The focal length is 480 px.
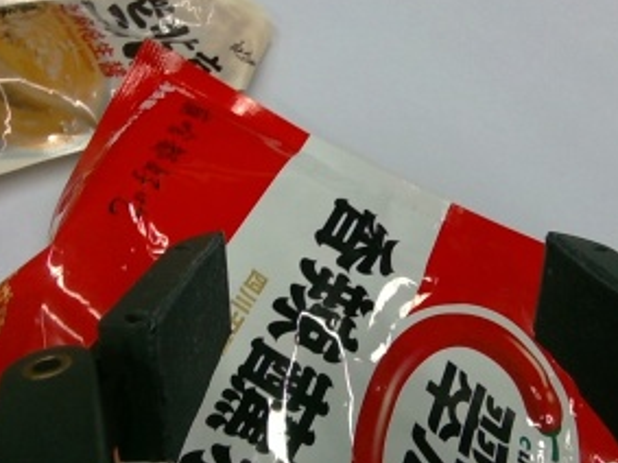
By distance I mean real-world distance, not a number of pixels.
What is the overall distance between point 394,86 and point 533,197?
77mm

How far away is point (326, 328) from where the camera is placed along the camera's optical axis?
137 millimetres

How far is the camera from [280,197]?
0.150 m

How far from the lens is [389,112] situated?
0.198 metres

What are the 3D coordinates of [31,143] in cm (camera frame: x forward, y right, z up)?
(15.8, -8.9, 2.9)

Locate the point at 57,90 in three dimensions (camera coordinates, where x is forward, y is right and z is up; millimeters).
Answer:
(164, -83, 47)

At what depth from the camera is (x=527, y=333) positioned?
14.7 centimetres

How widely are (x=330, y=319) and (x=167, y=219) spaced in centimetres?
5.4

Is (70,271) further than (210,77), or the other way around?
(210,77)

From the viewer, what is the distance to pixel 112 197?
0.131 meters

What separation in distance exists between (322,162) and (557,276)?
0.100m

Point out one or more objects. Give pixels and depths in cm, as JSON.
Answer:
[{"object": "cream spout pouch", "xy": [44, 57], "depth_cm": 16.8}]

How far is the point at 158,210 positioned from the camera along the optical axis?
0.436ft

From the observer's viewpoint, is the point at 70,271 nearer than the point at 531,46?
Yes

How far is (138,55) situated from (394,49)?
4.50 inches

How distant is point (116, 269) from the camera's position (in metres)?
0.122

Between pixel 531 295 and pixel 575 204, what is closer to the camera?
pixel 531 295

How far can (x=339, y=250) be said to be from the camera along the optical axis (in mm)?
150
